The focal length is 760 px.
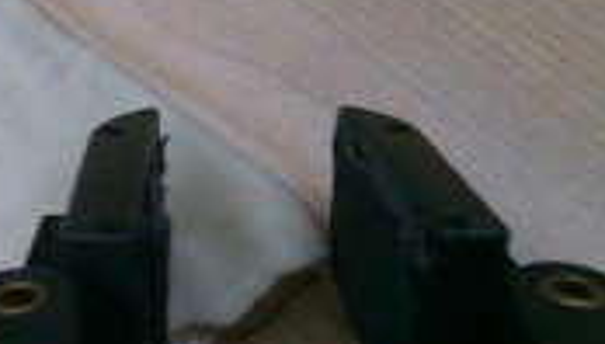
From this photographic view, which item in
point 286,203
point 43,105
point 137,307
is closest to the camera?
point 137,307

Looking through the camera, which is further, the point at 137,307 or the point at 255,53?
the point at 255,53

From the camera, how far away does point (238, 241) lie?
95 millimetres

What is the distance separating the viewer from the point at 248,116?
12.2 cm

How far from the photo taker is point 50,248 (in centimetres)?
7.9

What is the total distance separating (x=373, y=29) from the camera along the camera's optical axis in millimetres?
130

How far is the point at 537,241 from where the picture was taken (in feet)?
0.392

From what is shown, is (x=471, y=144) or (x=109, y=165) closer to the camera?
(x=109, y=165)

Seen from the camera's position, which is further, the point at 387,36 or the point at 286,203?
the point at 387,36

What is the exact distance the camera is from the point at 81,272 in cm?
6.9

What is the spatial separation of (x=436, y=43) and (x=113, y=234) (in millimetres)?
78

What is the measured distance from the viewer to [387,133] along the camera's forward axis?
0.089 meters

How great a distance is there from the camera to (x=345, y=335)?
0.367 feet

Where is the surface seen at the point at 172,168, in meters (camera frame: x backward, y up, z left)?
(-0.103, 0.001, 0.018)

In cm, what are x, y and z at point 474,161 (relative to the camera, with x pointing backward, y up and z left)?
(-12.3, 0.2, -2.6)

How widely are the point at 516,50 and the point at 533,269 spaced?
0.211 ft

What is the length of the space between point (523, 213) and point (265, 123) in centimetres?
4.1

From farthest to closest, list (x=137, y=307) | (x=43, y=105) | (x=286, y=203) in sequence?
(x=43, y=105)
(x=286, y=203)
(x=137, y=307)

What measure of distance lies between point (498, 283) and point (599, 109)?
65 millimetres

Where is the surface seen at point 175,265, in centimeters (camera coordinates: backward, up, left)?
(-9.3, -1.2, 1.6)

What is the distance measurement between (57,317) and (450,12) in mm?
92

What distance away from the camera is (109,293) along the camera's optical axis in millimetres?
69
